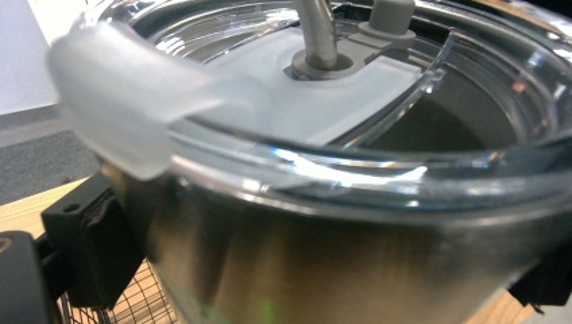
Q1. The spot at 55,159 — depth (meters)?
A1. The depth is 1.25 m.

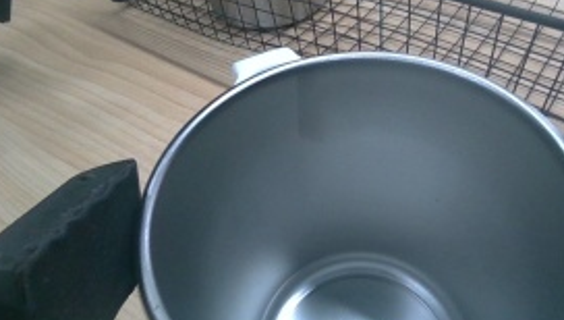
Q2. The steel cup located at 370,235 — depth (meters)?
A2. The depth is 0.12 m.

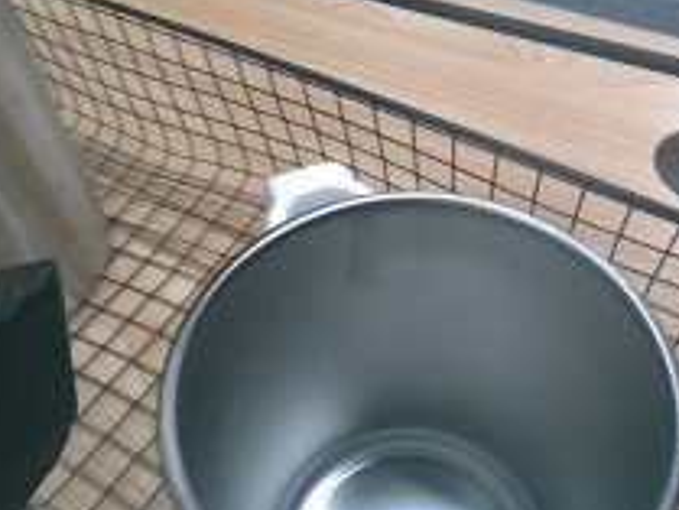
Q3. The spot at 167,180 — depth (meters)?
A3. The depth is 0.30 m.

